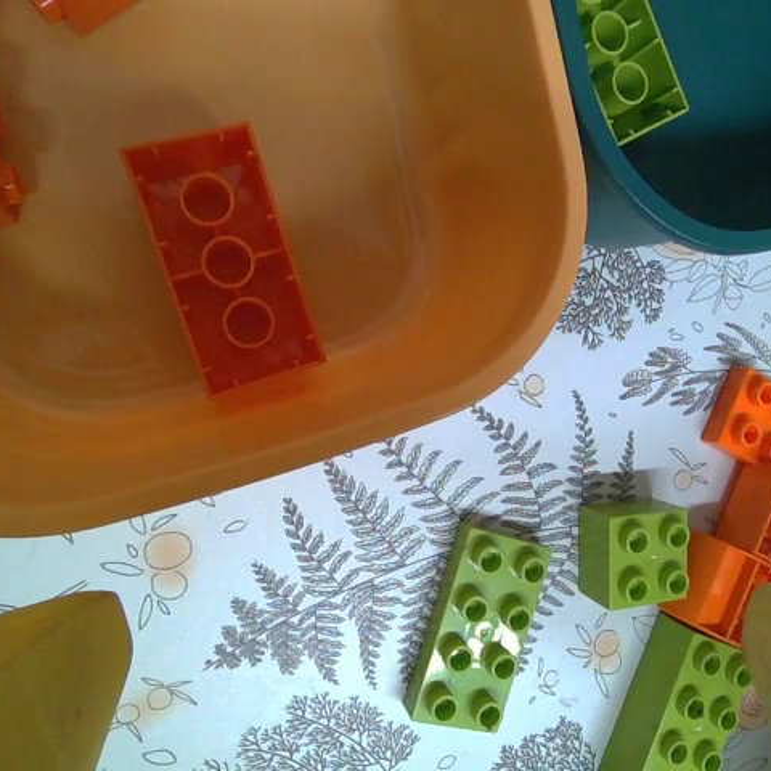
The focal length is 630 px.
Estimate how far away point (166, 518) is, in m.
0.178
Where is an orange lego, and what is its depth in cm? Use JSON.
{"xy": [222, 257], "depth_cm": 15.9}
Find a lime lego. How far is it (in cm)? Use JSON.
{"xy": [476, 627], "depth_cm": 20.0}
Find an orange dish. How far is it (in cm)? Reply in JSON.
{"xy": [389, 322], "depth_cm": 19.1}
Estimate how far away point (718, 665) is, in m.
0.220
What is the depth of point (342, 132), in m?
0.186
